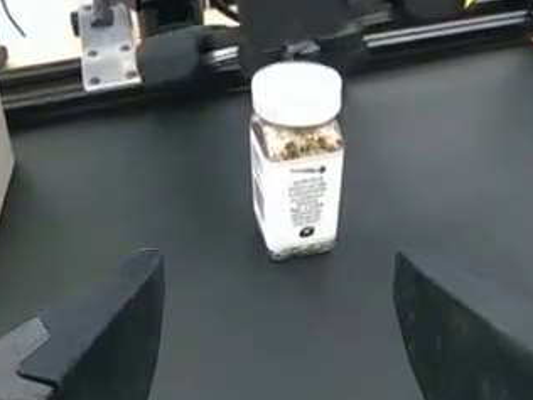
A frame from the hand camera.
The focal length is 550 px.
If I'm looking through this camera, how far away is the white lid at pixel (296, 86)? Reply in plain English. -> Relative to the camera, the white lid at pixel (296, 86) sits at a depth of 27.3cm.
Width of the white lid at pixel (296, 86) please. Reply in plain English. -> To fit around the white lid at pixel (296, 86), the fingers should spread 4.4cm.
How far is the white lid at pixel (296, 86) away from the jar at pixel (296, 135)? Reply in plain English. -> The vector from the white lid at pixel (296, 86) to the jar at pixel (296, 135) has a length of 2.5cm.
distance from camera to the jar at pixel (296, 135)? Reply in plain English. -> The distance between the lens and the jar at pixel (296, 135) is 27.2cm.
